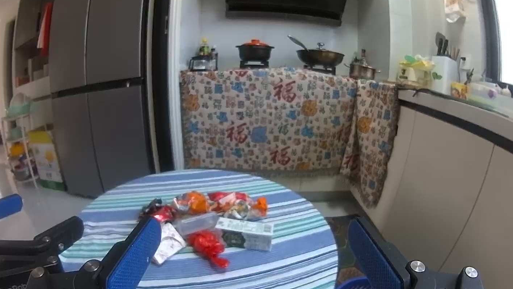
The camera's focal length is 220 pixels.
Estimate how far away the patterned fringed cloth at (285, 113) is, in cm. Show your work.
Real size: about 59.6 cm
Edge pixels: (274, 172), (295, 69)
Apparent size = sqrt((295 - 274)^2 + (172 - 69)^2) = 105 px
Depth = focal length * real size / apparent size = 220 * 59.6 / 105 = 124.9 cm
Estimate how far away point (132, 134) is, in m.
1.187
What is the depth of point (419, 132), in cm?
70.4
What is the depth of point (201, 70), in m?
1.220
